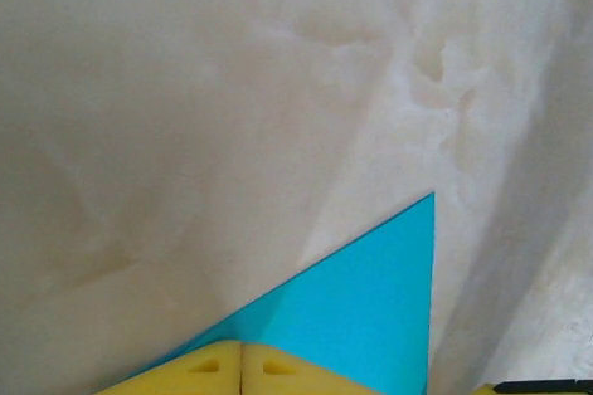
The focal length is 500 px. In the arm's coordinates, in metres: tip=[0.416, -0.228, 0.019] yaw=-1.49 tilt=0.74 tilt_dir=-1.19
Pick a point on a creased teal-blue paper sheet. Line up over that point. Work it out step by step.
Creased teal-blue paper sheet: pixel (353, 315)
Where the gripper would land: (233, 362)
Gap right in the picture ≈ 0.037 m
Gap up in the picture ≈ -0.003 m
Picture right, in the arm's axes = (cos(yaw), sin(yaw)) = (cos(-1.49), sin(-1.49)) = (0.081, -0.997)
Picture up, in the arm's axes = (-sin(yaw), cos(yaw)) = (0.997, 0.081)
Move = gap right × picture right + gap up × picture up = 0.037 × (0.081, -0.997) + (-0.003) × (0.997, 0.081) = (0.000, -0.037) m
New position = tip + move = (0.416, -0.228) + (0.000, -0.037) = (0.416, -0.265) m
Length of the move = √(0.000² + (-0.037)²) = 0.037 m
Lined up to begin with (within 0.02 m)? 0.037 ≥ 0.02, so no
